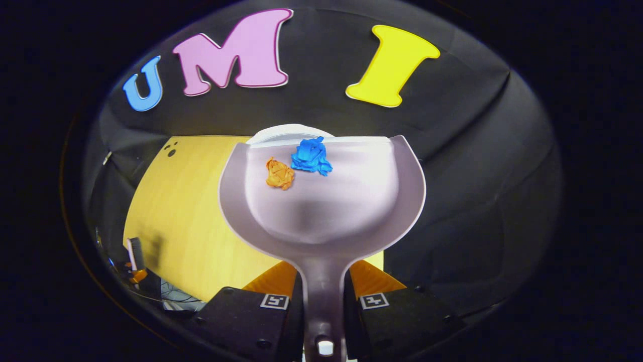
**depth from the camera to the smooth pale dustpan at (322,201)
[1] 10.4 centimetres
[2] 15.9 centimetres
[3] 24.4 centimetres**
[2] 15.9 centimetres

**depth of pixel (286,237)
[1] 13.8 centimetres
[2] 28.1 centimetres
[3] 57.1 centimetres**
[1] 13.8 centimetres

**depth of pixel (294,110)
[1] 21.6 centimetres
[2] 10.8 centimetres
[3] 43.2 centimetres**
[3] 43.2 centimetres

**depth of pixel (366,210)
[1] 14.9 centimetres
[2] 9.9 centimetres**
[1] 14.9 centimetres

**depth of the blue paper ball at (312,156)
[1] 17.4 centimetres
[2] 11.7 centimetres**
[1] 17.4 centimetres

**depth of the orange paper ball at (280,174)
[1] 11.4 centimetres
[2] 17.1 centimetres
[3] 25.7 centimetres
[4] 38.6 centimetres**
[2] 17.1 centimetres

